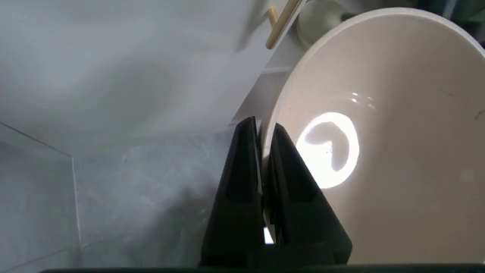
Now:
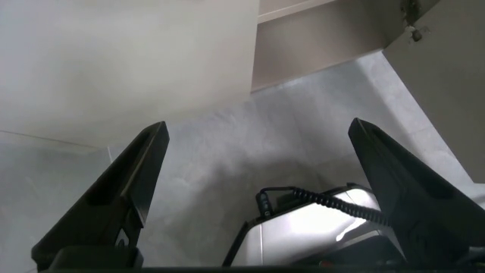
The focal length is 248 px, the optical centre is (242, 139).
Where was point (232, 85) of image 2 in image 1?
[219, 117]
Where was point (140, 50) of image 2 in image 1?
[176, 80]
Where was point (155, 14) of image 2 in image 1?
[205, 59]
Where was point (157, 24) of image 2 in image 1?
[201, 66]
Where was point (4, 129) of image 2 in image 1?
[11, 124]
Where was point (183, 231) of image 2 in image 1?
[141, 251]
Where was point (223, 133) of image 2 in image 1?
[193, 159]
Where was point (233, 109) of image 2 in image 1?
[204, 138]
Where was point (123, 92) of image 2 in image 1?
[137, 109]
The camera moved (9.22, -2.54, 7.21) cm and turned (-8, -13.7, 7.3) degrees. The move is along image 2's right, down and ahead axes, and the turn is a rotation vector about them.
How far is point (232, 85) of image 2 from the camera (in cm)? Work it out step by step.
Same point in image 1: (219, 117)
Lens distortion: small
Without the rotation = (219, 117) rotated by (8, 13.7, -7.3) degrees = (274, 81)
Shift in x = 274 - 232 = 42 px
Pixels from centre = 274 - 242 = 32 px
Depth = (focal length * move right - pixels from centre * move ahead) / shift = (248 * 9.22 - 32 * 7.21) / 42 = (2286.56 - 230.72) / 42 = 2055.84 / 42 = 48.9 cm
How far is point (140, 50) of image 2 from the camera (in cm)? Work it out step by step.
Same point in image 1: (176, 80)
Lens distortion: small
Without the rotation = (176, 80) rotated by (8, 13.7, -7.3) degrees = (226, 50)
Shift in x = 226 - 140 = 86 px
Pixels from centre = 226 - 242 = -16 px
Depth = (focal length * move right - pixels from centre * move ahead) / shift = (248 * 9.22 - (-16) * 7.21) / 86 = (2286.56 - (-115.36)) / 86 = 2401.92 / 86 = 27.9 cm
